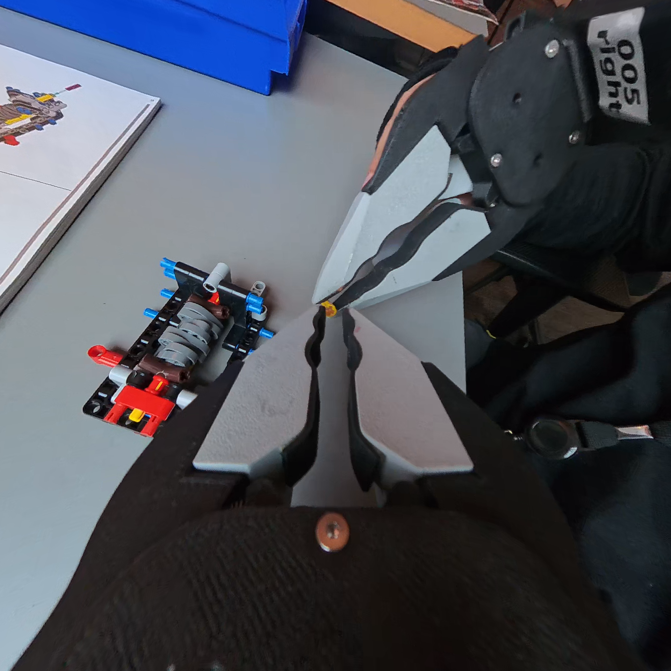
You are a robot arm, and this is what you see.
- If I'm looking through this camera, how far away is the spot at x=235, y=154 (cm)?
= 25.0
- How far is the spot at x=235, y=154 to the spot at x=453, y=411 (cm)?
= 27.8
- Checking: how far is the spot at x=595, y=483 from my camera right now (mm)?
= 174
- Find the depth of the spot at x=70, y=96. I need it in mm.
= 224
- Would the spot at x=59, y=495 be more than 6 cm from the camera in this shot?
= yes
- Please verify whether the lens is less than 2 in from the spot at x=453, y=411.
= no
